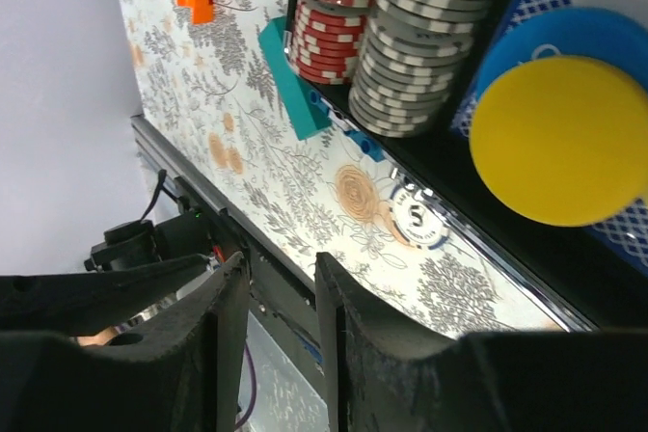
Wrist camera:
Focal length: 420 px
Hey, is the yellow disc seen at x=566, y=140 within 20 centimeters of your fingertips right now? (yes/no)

yes

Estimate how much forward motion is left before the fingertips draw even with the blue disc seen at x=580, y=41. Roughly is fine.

About 2 centimeters along the axis.

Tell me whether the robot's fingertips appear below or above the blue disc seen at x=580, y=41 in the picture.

The robot's fingertips appear below the blue disc seen at x=580, y=41 in the picture.

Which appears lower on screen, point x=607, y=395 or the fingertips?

In the 2D image, point x=607, y=395 appears lower than the fingertips.

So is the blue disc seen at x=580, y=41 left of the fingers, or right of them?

It's right for the blue disc seen at x=580, y=41.

